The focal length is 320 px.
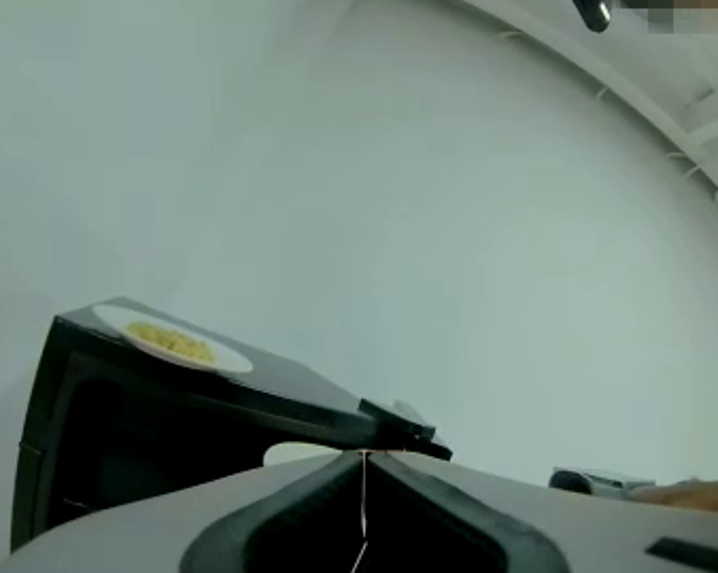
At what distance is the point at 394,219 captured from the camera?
3.547ft

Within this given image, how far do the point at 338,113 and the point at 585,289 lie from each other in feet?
3.938

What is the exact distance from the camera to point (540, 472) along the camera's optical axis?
1.064 meters

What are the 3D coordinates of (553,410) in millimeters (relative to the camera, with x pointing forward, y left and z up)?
(1094, -763, -486)

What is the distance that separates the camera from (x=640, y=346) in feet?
3.873

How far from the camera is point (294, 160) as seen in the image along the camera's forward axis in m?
1.058

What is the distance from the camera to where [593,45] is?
3.520 feet

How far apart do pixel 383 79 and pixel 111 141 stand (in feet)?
3.233

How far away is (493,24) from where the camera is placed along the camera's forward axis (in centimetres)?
124.1

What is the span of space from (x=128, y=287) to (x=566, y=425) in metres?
1.636

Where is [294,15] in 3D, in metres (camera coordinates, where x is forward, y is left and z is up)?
(1.103, 0.272, 1.134)

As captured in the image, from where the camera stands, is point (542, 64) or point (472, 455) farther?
point (542, 64)

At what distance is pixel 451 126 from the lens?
1151 mm

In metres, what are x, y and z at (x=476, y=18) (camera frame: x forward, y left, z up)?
(1.245, -0.565, 1.310)

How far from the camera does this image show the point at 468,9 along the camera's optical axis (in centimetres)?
122.0

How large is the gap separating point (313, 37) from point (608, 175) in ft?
4.754

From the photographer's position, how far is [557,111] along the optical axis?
1.244 metres

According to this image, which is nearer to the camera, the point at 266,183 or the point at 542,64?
the point at 266,183

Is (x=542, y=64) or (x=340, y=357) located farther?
(x=542, y=64)

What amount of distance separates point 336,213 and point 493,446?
1.012 meters

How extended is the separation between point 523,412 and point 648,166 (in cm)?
147.8
